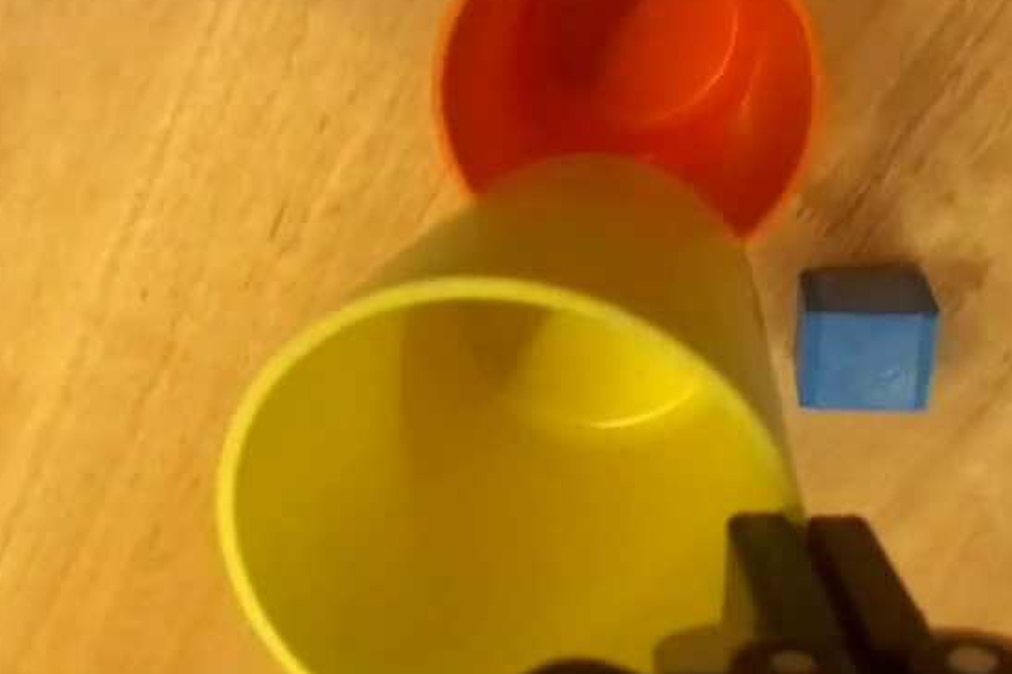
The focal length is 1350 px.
To hold on to the small blue block at (869, 308) for as long as possible while panning, which way should the camera go, right or left?
right
Which sideways nudge to the orange cup at (632, 41) is the risky one with the small blue block at (869, 308) nearby, right or left from the camera's view?
right
